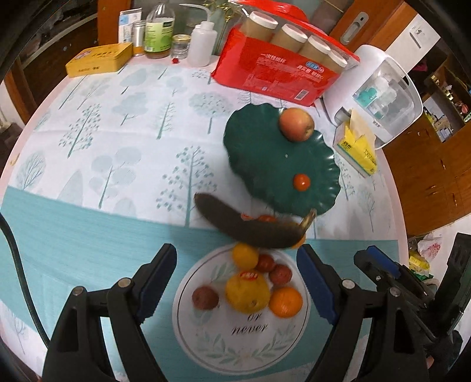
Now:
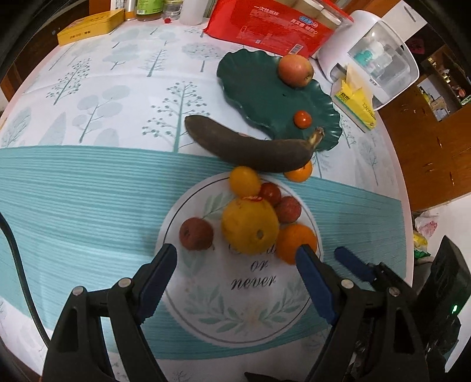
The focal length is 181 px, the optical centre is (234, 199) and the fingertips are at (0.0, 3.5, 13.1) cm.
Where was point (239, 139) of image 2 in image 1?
[241, 222]
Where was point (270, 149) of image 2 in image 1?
[267, 232]
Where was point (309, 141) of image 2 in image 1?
[302, 225]
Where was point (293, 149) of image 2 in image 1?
[287, 232]
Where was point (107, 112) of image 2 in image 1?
[122, 178]
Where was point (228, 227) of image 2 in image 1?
[229, 297]
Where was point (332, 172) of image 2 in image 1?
[326, 229]
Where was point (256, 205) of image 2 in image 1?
[252, 283]
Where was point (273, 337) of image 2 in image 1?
[263, 368]
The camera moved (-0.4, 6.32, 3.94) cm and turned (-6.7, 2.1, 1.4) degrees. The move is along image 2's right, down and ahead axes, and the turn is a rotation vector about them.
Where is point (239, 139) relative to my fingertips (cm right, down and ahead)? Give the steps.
In image 1: (241, 222)
Lens distortion: small
Corrected for the turn = (241, 222) rotated by (6.7, -2.1, -1.4) degrees = (235, 201)
Shift in y = 201 - 139 = 62 px
Pixels from centre = 201 - 199 = 2 px
Depth = (focal length * move down - pixels from centre * move ahead) / shift = (181 * 6.32 - 2 * 3.94) / 62 = (1143.92 - 7.88) / 62 = 1136.04 / 62 = 18.3 cm
Right of the camera: about 0.5 cm
Down from the camera: about -6.2 cm
Offset = (right, down, depth) - fingertips = (0.5, -6.2, 18.3) - (0.0, 3.5, 13.1) = (0.5, -9.7, 5.2) cm
Between the fingers? no
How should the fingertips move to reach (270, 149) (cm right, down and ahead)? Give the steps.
In image 1: (267, 232)
Lens distortion: small
Corrected for the turn = (267, 232) rotated by (6.7, -2.1, -1.4) degrees = (260, 210)
Shift in y = 210 - 149 = 61 px
Pixels from centre = 210 - 199 = 11 px
Depth = (focal length * move down - pixels from centre * move ahead) / shift = (181 * 6.32 - 11 * 3.94) / 61 = (1143.92 - 43.34) / 61 = 1100.58 / 61 = 18.0 cm
Right of the camera: about 3.7 cm
Down from the camera: about -5.1 cm
Offset = (right, down, depth) - fingertips = (3.7, -5.1, 18.0) - (0.0, 3.5, 13.1) = (3.7, -8.6, 4.9) cm
Between the fingers? no
